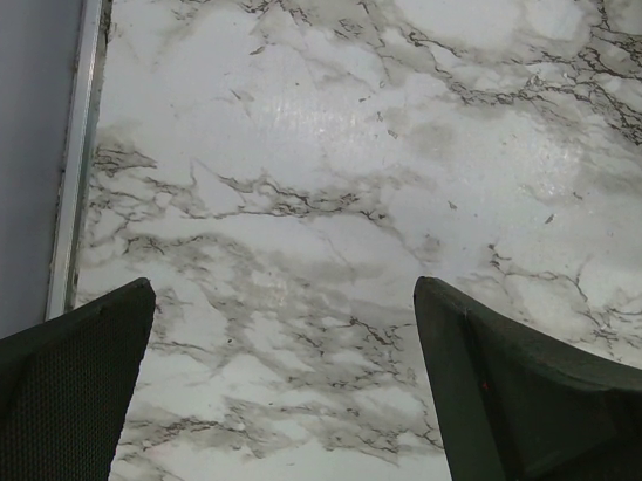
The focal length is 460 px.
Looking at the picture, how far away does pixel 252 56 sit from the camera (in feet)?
0.855

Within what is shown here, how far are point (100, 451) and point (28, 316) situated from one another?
250mm

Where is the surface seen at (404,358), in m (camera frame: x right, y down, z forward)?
(0.051, 0.072, 0.283)

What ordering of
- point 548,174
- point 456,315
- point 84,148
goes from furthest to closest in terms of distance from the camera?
point 84,148 → point 548,174 → point 456,315

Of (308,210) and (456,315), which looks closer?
(456,315)

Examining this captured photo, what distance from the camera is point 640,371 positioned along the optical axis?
0.248ft

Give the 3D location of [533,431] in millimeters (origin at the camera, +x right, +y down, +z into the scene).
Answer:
(35, 32, 77)

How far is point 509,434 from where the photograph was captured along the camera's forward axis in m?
0.086

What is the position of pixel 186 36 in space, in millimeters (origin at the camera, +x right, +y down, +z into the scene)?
(-78, -119, 261)

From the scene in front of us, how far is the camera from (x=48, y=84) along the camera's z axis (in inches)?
10.94

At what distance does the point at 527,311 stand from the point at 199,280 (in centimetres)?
19.8

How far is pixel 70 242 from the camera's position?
296mm

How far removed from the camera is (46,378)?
8.5 cm

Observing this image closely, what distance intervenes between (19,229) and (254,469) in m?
0.217

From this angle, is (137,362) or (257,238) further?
(257,238)

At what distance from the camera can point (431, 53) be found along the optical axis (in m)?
0.255

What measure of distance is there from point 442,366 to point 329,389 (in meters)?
0.177

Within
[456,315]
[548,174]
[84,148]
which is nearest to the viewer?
[456,315]

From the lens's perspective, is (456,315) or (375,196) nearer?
(456,315)

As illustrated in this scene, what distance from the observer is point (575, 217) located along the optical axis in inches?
10.40

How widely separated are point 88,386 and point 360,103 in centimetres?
20.8

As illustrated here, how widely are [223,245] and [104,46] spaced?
0.142 m

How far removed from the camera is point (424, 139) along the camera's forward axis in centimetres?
26.2
